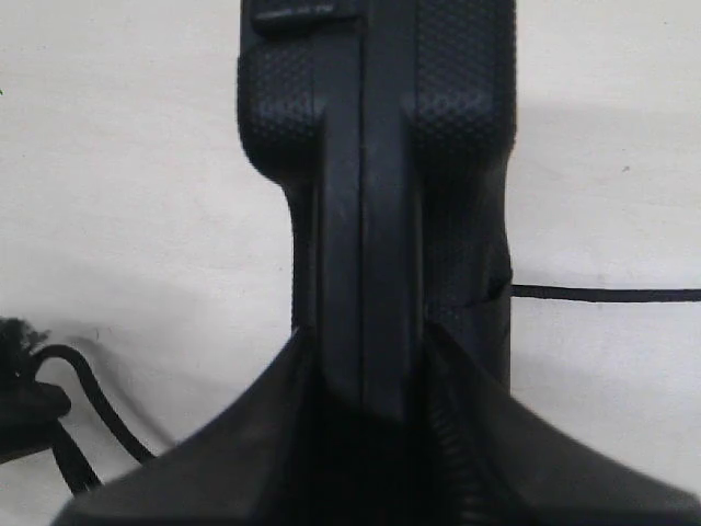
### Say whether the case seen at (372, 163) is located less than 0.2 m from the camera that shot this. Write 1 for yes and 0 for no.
1

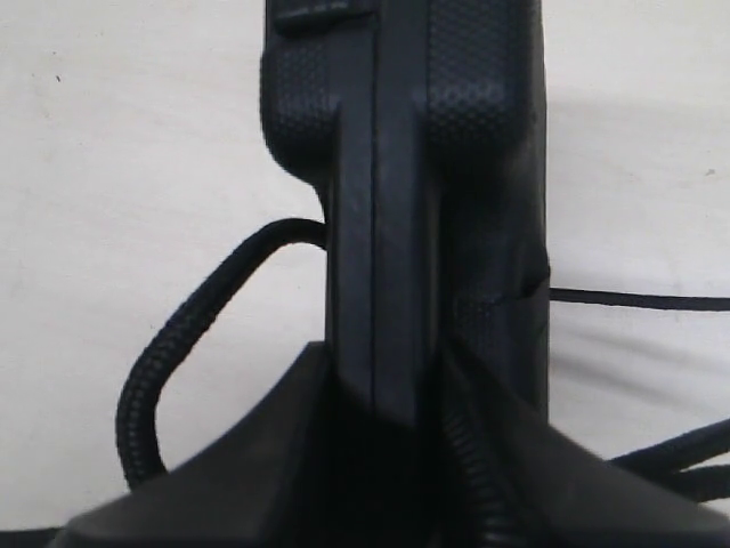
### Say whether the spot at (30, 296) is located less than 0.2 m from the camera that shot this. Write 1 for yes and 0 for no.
0

